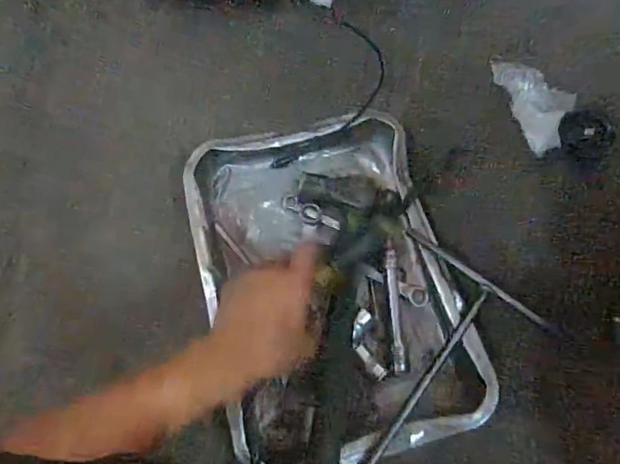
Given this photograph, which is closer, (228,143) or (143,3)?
(228,143)

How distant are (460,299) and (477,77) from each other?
0.301 metres

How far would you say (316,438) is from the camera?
447 mm

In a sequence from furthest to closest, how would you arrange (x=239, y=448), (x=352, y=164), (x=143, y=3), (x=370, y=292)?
(x=143, y=3), (x=352, y=164), (x=370, y=292), (x=239, y=448)

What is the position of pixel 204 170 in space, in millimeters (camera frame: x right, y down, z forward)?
(-120, -70, 521)

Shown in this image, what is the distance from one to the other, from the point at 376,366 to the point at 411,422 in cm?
5.9

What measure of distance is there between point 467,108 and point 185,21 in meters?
0.405

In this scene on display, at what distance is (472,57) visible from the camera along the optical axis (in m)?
0.605

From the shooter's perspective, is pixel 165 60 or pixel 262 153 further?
pixel 165 60

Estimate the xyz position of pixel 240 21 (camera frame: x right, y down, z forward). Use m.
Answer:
(-0.098, -0.295, 0.631)

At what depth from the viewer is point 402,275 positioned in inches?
20.60

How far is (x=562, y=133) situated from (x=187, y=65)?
0.503 metres

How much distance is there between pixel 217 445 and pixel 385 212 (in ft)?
0.937

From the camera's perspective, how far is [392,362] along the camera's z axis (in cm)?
48.6

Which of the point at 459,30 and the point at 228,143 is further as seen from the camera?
the point at 459,30

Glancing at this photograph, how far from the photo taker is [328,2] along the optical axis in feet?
2.013

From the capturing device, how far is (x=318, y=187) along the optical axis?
0.521m

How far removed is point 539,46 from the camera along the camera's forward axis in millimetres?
585

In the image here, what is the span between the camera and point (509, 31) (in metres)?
0.594

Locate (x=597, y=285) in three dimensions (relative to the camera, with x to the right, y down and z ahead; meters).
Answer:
(0.261, 0.048, 0.437)

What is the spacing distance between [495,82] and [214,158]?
14.56 inches

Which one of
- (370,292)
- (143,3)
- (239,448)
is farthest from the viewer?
(143,3)

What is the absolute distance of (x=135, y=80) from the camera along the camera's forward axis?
2.189ft
